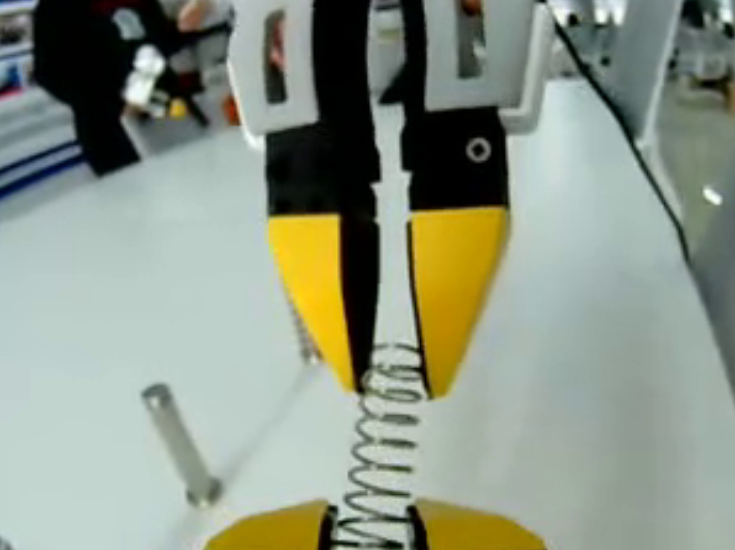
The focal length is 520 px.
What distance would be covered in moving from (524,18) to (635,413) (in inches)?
7.04

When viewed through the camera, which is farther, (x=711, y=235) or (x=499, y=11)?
(x=711, y=235)

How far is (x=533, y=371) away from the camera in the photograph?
249 mm

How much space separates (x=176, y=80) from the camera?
1395mm

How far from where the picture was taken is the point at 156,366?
313mm

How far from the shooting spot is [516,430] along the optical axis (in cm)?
21.5

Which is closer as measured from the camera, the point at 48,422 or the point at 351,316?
the point at 351,316

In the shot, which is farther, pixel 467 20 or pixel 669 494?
pixel 669 494

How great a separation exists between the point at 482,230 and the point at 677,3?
3.437 feet

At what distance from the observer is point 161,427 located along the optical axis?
0.182m

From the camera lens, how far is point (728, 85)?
12.983ft

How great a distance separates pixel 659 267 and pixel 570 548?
229 millimetres

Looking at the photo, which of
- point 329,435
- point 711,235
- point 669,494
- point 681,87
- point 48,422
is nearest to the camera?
point 669,494

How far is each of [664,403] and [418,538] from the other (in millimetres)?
171

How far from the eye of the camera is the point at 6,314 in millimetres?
443

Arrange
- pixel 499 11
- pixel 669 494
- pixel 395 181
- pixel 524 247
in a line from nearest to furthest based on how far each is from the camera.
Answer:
pixel 499 11 < pixel 669 494 < pixel 524 247 < pixel 395 181

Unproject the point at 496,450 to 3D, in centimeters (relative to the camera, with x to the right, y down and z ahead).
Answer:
(5.4, 7.4, 20.6)

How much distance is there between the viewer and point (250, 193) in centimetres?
69.6

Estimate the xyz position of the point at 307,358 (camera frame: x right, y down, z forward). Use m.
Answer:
(-0.035, 0.048, 0.296)

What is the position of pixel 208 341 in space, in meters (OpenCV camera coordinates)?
(-0.105, 0.044, 0.332)

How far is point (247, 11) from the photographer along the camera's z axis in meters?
0.124

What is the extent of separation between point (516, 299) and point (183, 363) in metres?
0.212

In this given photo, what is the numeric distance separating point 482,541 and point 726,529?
0.415 ft
